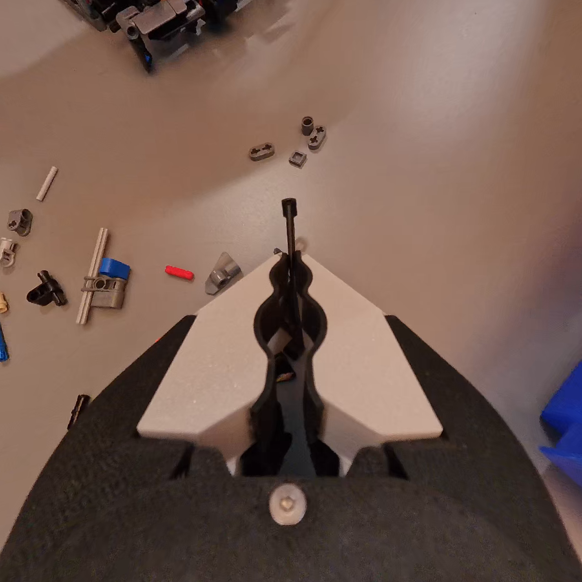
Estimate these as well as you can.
1. Less than 200 millimetres between the lens and the spot at pixel [509, 392]?
Yes
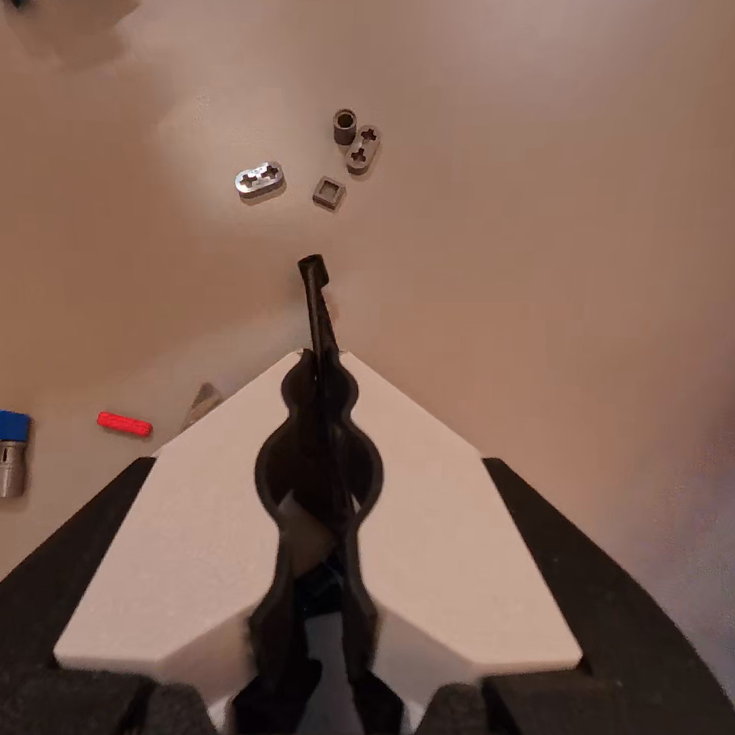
2. Less than 300 millimetres between the lens and the spot at pixel [529, 388]?
Yes
